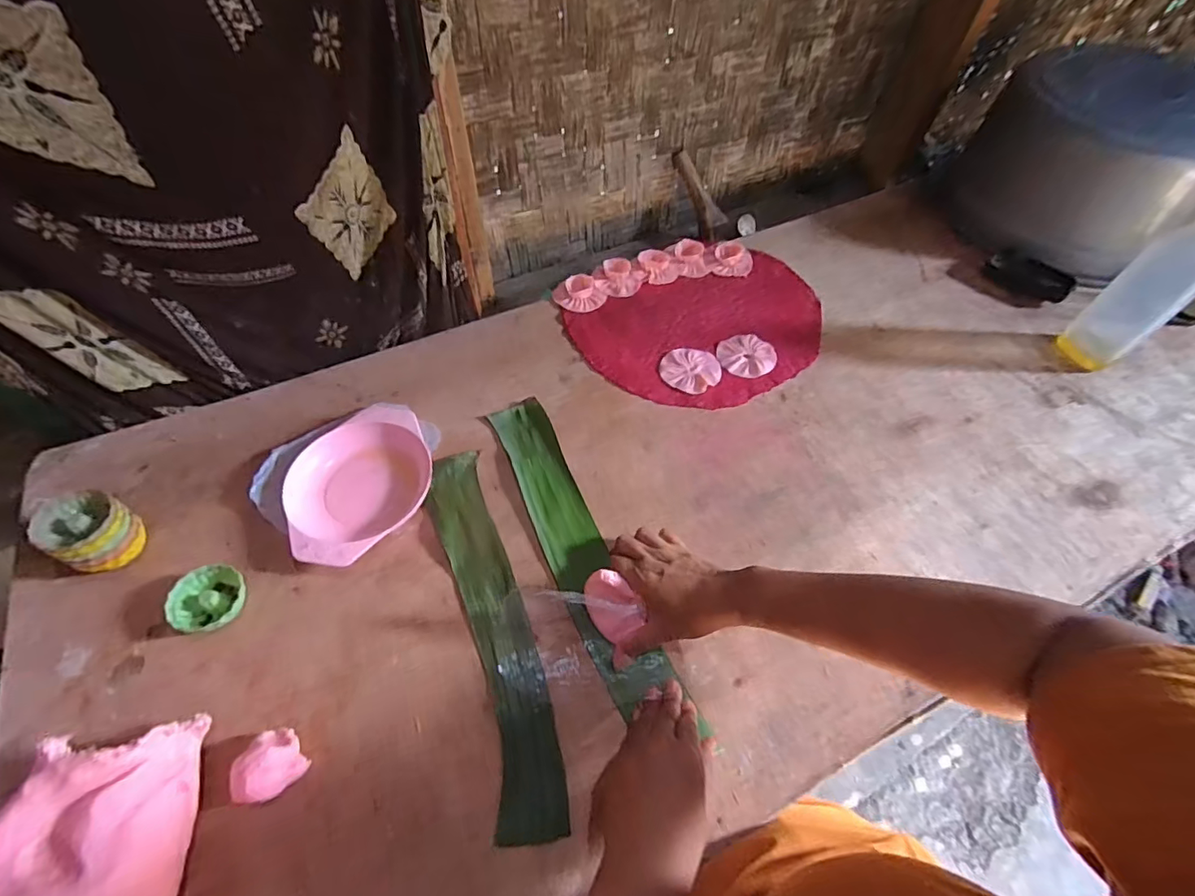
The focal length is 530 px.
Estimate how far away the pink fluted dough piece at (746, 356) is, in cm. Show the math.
Edge pixels: (715, 356), (777, 356)
Physical size: about 8.3 cm
Size in the image = 777 - 715 = 62 px
Depth = focal length * physical size / size in the image = 530 * 8.3 / 62 = 71.0 cm
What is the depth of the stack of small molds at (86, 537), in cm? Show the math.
Edge pixels: (25, 532), (147, 532)
Physical size: about 11.9 cm
Size in the image = 147 - 25 = 122 px
Depth = focal length * physical size / size in the image = 530 * 11.9 / 122 = 51.7 cm
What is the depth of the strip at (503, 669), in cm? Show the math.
Edge pixels: (458, 453), (537, 845)
Physical size: about 38.4 cm
Size in the image = sqrt((537 - 458)^2 + (845 - 453)^2) = 400 px
Depth = focal length * physical size / size in the image = 530 * 38.4 / 400 = 50.9 cm
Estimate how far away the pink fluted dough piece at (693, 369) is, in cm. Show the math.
Edge pixels: (658, 371), (722, 371)
Physical size: about 8.4 cm
Size in the image = 722 - 658 = 64 px
Depth = focal length * physical size / size in the image = 530 * 8.4 / 64 = 69.6 cm
